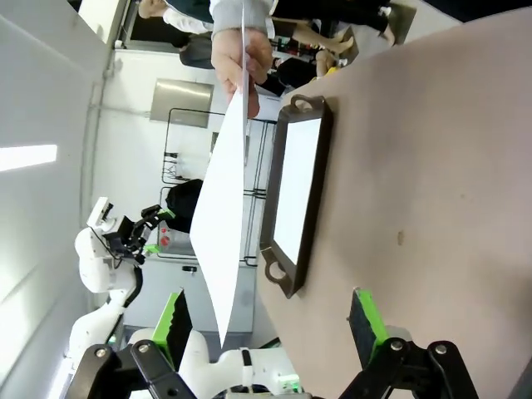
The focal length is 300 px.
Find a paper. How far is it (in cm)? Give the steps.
Position in the image: (302, 133)
Endpoints: (285, 254), (304, 121)
Size in pixels = √((304 - 285)² + (254 - 121)²) = 134 px
Physical size ≈ 29.8 cm
Depth = focal length × physical size / size in pixels = 300 × 29.8 / 134 = 66.7 cm
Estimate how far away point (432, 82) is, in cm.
27.0
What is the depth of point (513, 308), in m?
0.162
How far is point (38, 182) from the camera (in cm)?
235.6
